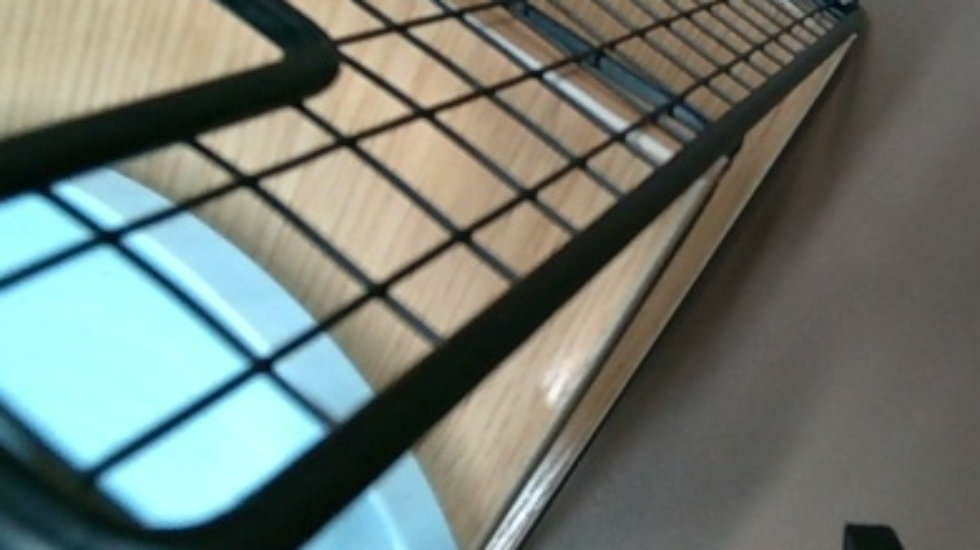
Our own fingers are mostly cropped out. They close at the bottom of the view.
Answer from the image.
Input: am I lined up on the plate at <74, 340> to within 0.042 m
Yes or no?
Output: No
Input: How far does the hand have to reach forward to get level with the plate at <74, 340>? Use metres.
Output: 0.020 m
